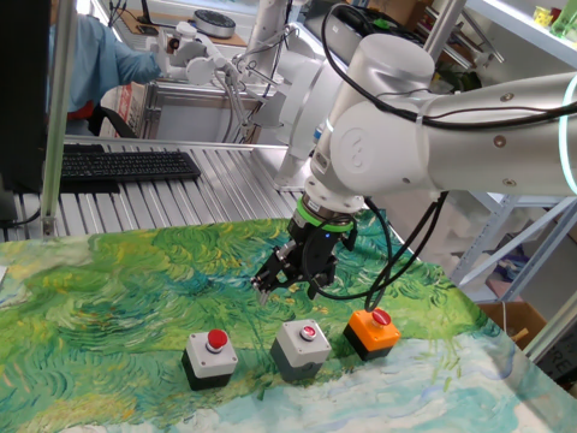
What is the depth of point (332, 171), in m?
0.735
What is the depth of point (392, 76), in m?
0.625
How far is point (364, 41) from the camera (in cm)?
66.4
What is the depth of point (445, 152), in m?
0.482
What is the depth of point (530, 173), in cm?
43.3
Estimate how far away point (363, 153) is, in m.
0.547
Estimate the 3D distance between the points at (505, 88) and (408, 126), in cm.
8.7
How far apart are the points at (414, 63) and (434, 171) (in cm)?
18.8
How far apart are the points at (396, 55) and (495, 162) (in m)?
0.231
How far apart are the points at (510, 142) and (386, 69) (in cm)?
23.2
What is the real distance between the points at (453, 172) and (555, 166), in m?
0.086
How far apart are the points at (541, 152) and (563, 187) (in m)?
0.035
